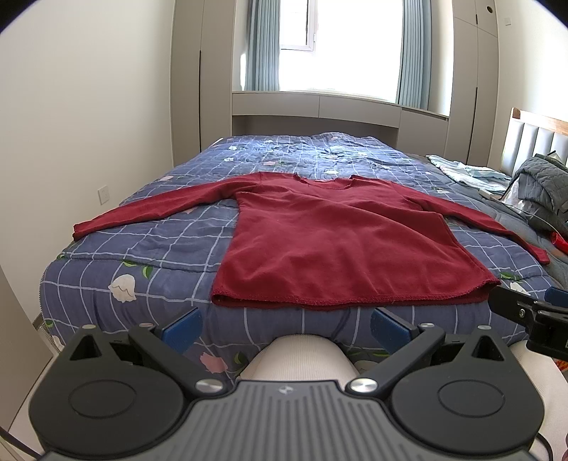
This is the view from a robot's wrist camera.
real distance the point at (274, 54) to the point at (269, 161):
183 cm
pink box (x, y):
not visible
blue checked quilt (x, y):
(153, 255)
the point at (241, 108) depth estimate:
189 cm
